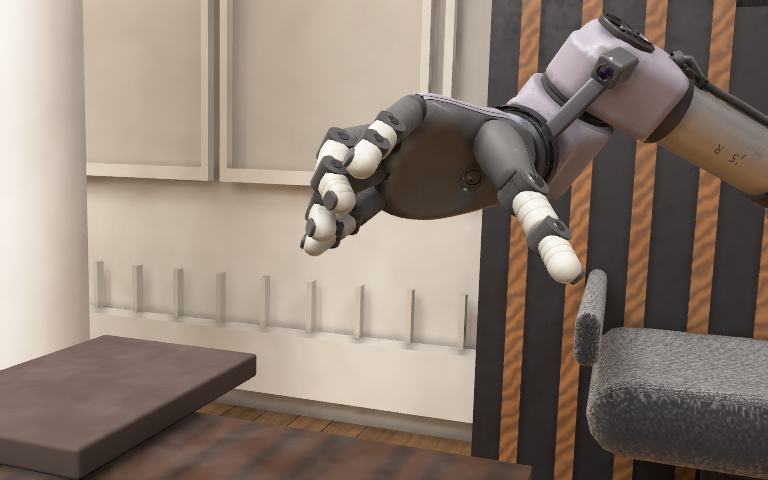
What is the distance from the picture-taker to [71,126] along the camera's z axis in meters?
1.574

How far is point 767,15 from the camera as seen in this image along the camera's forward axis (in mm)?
1762

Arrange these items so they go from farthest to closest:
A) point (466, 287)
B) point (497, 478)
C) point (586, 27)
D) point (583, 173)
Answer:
point (466, 287), point (583, 173), point (497, 478), point (586, 27)

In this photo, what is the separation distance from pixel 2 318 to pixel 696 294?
1.650m

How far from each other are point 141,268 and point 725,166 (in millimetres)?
2668

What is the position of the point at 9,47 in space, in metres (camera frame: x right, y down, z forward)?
(-0.749, -0.385, 1.438)

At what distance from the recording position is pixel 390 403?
8.318 feet

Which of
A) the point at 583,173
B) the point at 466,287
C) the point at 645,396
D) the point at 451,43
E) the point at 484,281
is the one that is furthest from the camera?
the point at 466,287

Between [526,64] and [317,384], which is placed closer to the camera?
[526,64]

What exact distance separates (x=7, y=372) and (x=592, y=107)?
2.118ft

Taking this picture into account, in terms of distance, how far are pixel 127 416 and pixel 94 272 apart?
246.9 cm

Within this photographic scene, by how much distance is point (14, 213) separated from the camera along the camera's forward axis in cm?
147.8

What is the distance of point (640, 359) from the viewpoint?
64.11 inches

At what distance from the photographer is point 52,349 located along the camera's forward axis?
1.567 meters

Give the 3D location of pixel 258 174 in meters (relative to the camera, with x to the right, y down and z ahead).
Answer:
(-0.464, -0.242, 2.657)

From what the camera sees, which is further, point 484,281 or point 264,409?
point 264,409

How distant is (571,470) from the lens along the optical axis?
202.6cm

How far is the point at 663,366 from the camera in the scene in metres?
1.579

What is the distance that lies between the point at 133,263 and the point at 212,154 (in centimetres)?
61.3

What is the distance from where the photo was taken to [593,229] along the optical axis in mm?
1946

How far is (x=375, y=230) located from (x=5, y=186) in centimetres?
137.6

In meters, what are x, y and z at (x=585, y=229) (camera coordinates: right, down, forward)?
(0.545, -0.028, 1.943)

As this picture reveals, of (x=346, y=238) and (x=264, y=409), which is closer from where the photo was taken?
(x=346, y=238)
